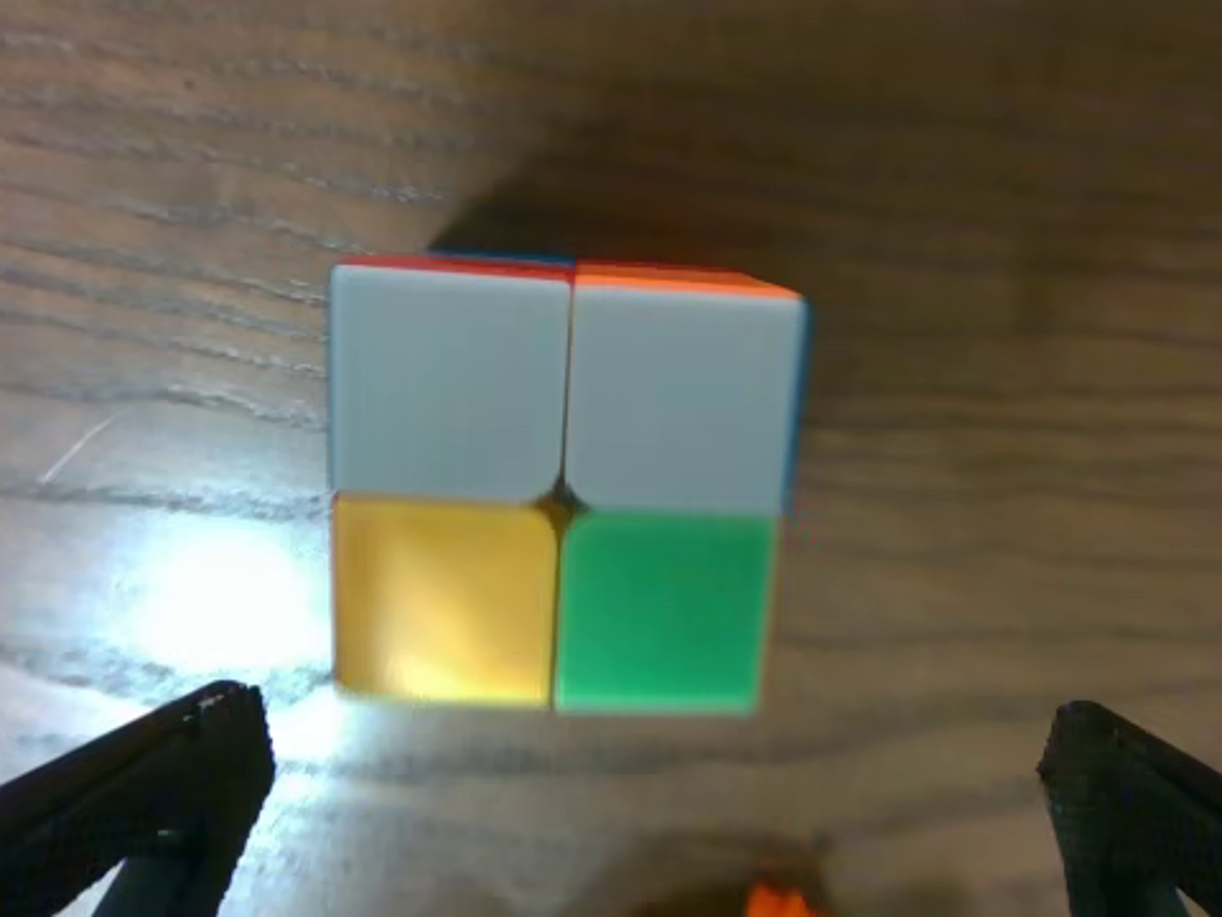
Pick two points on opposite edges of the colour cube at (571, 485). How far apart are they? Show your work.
True size ≈ 5.0 cm
Edges: (329, 472), (784, 497)
Size in the image = √((784 − 329)² + (497 − 472)²) = 456 px
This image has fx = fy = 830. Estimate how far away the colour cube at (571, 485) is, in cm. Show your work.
Depth = focal length × true size / size in the image = 830 × 5.0 / 456 = 9.1 cm
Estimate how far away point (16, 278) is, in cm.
12.7
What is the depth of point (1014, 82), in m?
0.131
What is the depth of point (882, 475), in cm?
14.6
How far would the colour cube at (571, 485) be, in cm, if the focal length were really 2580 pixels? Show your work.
Depth = focal length × true size / size in the image = 2580 × 5.0 / 456 = 28.3 cm
